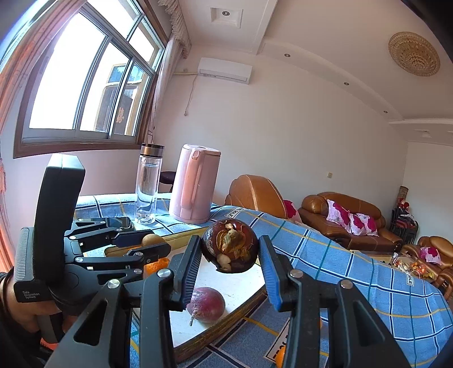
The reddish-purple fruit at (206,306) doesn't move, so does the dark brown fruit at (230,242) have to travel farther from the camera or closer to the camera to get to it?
farther

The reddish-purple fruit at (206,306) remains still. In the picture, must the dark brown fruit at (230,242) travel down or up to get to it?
down

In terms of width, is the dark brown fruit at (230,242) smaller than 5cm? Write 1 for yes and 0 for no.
1

